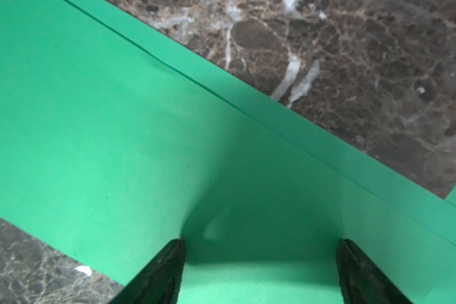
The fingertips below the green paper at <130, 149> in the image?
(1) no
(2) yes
2

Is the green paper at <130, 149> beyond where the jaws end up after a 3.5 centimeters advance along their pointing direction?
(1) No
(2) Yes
1

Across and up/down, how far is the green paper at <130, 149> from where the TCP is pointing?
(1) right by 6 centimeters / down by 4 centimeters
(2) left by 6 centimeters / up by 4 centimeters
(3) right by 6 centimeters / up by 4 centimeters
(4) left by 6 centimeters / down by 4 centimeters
2

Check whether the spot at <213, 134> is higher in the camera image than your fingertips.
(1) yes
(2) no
1

